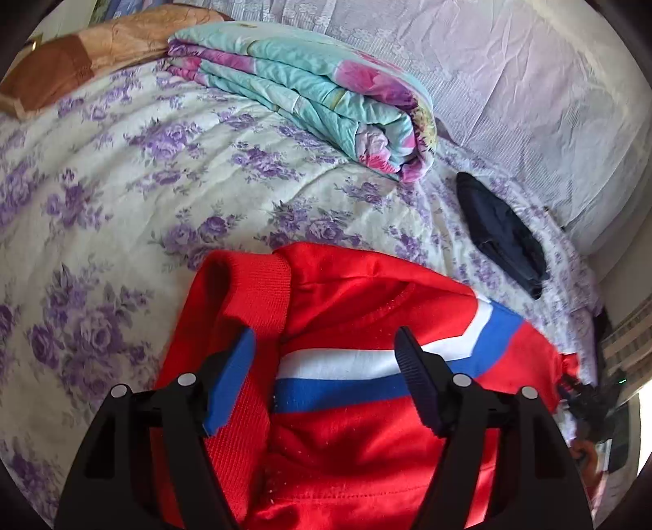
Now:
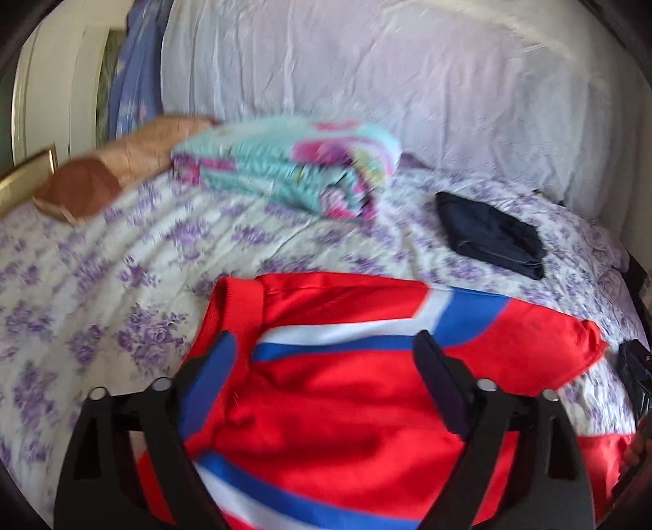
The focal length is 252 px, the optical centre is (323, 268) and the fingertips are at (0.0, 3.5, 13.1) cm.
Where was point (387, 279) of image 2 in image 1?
[437, 274]
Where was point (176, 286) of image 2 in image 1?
[134, 231]
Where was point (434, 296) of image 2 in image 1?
[480, 309]
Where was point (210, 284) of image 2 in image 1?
[191, 234]
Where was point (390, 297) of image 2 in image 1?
[449, 307]
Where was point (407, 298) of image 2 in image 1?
[462, 310]
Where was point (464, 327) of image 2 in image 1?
[491, 348]
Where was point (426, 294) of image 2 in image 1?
[475, 306]
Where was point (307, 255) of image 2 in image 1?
[340, 212]
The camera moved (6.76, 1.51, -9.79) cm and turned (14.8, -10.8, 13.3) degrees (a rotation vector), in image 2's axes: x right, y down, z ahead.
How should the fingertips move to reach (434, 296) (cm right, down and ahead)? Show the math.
Match in image 1: (480, 309)
Lens distortion: too large to triangulate
Depth by eye ≈ 25.5 cm
Right of the camera ≈ 12.1 cm
Down from the camera ≈ 3.1 cm
Offset = (right, down, depth) - fingertips = (12.1, 3.1, 25.5) - (0.0, 3.5, 13.1) = (12.1, -0.4, 12.4) cm
Between the fingers? no
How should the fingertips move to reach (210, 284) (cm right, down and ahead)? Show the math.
Match in image 1: (191, 234)
Lens distortion: noticeable, but triangulation still works here
Corrected for the turn = (191, 234) rotated by (-14.8, 10.8, -13.3) degrees = (249, 323)
Parallax in x = 249 - 210 = 39 px
Pixels from centre = 249 - 323 = -74 px
Depth = (focal length · move right - pixels from centre · move ahead) / parallax = (252 · 6.76 - (-74) · (-9.79)) / 39 = (1703.52 - 724.46) / 39 = 979.06 / 39 = 25.1 cm
Right of the camera ≈ -12.2 cm
Down from the camera ≈ 1.7 cm
Offset = (right, down, depth) - fingertips = (-12.2, 1.7, 25.1) - (0.0, 3.5, 13.1) = (-12.2, -1.8, 12.0) cm
Between the fingers? no
